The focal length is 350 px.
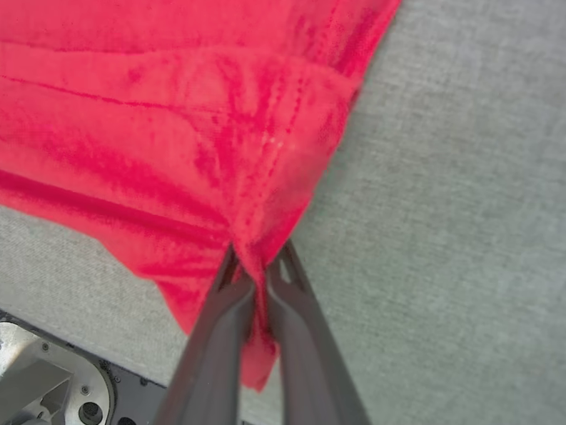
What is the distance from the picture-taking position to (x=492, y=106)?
0.334 ft

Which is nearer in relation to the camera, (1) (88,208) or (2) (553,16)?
(2) (553,16)

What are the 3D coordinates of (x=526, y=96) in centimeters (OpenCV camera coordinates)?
(6.8, -3.2, 10.1)

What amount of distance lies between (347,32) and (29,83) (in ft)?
0.352

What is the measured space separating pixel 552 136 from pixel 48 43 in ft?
0.527

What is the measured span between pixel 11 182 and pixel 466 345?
171mm

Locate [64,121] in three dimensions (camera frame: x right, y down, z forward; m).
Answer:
(-0.075, -0.032, 0.114)

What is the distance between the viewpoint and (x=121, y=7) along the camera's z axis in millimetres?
108

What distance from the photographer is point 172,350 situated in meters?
0.133

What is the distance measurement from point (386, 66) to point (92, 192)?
0.343ft

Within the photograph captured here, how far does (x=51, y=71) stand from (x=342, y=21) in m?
0.096

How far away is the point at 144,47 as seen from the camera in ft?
0.358

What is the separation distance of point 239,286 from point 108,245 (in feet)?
0.220

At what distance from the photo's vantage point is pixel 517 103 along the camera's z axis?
3.98 inches

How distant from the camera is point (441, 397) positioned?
117 millimetres

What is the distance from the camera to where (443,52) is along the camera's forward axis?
3.98 inches

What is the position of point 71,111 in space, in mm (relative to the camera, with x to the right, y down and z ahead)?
(-72, -35, 113)

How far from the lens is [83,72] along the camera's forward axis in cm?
11.1

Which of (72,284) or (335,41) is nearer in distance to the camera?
(335,41)

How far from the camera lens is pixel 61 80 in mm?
112
